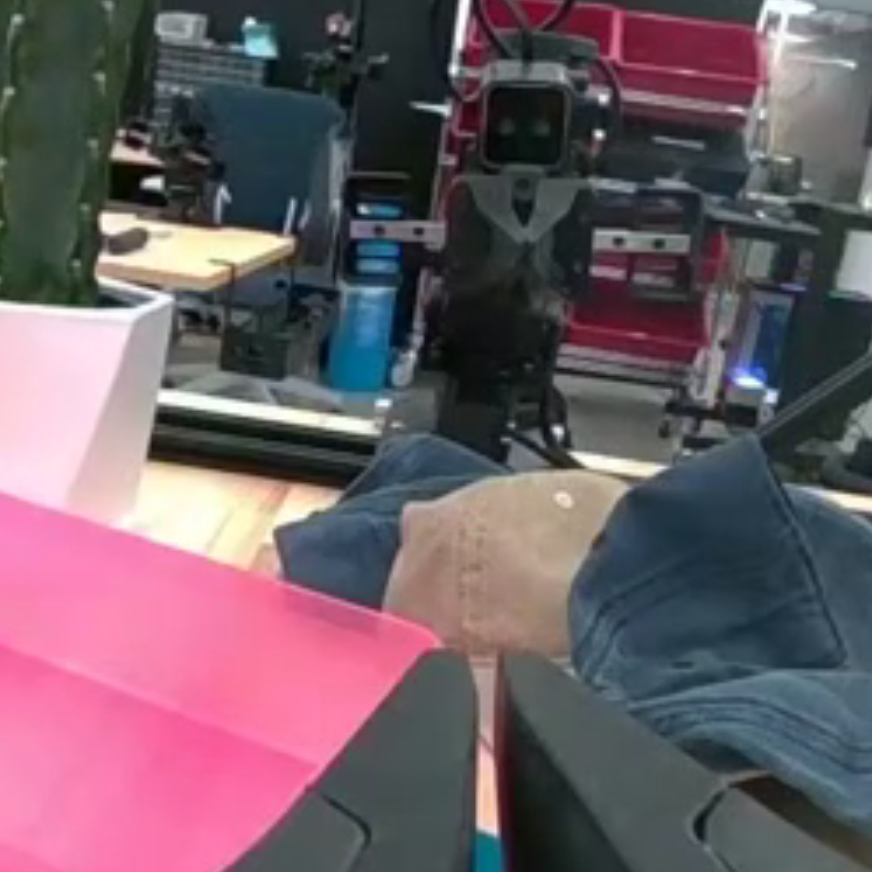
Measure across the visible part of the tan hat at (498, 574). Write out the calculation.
Real span ≈ 8.6 cm
Edges: (481, 652), (520, 474)
Apparent span = √((520 − 481)² + (652 − 474)²) = 182 px
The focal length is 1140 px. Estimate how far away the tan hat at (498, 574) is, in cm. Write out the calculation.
Distance from the camera = focal length × real span ÷ apparent span = 1140 × 8.6 ÷ 182 = 53.9 cm
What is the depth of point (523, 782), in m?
0.09
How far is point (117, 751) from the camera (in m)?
0.44
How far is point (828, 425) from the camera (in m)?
0.74
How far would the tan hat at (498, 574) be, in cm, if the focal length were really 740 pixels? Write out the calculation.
Distance from the camera = focal length × real span ÷ apparent span = 740 × 8.6 ÷ 182 = 35.0 cm
